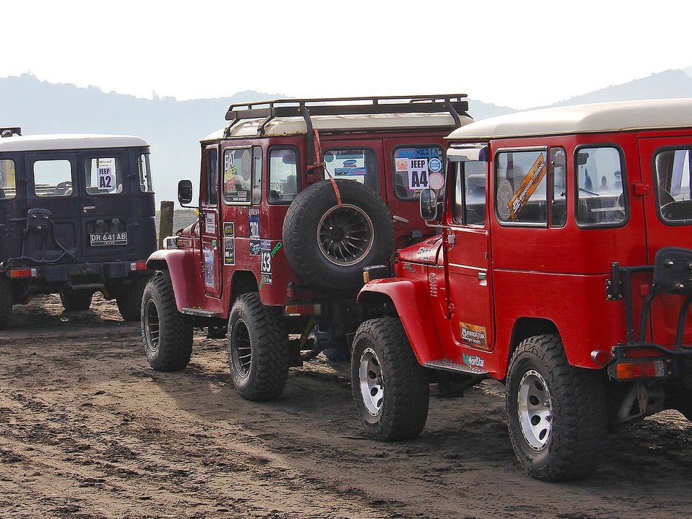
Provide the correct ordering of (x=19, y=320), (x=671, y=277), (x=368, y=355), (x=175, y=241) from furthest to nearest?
(x=19, y=320)
(x=175, y=241)
(x=368, y=355)
(x=671, y=277)

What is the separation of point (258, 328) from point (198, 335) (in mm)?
5244

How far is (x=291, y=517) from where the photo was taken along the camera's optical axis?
728 cm

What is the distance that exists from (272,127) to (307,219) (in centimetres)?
98

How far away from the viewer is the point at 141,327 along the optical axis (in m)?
14.6

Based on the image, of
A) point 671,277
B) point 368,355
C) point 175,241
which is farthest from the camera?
point 175,241

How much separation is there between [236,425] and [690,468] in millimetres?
3395

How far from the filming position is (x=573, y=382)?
7541 mm

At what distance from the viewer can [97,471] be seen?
8.49 m

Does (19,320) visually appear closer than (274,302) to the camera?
No

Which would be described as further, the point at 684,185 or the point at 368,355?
the point at 368,355

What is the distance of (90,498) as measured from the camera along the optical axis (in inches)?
305

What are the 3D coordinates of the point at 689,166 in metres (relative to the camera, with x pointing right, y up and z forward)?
(1.88, 0.51, 7.49)

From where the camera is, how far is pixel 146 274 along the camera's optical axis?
16.7 meters

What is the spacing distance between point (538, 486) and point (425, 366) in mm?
1396

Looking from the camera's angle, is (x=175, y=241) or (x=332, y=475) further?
(x=175, y=241)

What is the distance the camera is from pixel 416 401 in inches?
361

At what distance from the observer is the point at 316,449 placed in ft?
30.1

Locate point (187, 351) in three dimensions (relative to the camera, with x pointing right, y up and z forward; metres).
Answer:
(-1.52, -0.88, 12.82)

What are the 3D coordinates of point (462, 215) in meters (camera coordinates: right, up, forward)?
(0.74, 0.28, 8.67)

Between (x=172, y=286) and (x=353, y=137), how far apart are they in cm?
272

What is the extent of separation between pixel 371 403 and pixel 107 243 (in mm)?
7683

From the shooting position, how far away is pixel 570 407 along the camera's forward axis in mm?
7537
